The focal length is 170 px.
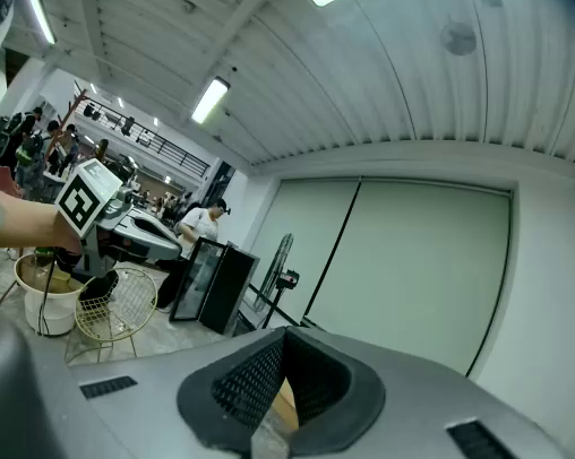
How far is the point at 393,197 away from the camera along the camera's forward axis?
1750 millimetres

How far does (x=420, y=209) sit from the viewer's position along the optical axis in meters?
1.494

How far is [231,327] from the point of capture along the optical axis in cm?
189.2

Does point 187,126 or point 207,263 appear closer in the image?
point 207,263

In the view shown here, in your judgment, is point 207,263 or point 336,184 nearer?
point 207,263

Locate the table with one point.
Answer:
(283, 406)

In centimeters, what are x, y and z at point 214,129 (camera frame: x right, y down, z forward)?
(-140.4, -196.7, 297.1)

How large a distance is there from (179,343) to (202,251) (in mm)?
960

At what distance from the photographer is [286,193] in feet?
10.182

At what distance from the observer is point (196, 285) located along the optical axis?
1.713 meters

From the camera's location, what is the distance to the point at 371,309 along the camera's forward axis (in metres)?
1.451

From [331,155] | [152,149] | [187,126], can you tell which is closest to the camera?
[331,155]

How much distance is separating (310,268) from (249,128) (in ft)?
7.939

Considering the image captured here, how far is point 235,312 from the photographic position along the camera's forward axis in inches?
75.25

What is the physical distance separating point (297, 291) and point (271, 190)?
200.6 cm

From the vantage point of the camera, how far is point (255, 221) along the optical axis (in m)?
3.168

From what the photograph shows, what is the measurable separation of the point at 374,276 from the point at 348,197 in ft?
3.553

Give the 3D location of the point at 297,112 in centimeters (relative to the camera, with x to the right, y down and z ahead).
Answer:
(11.7, -147.2, 194.5)
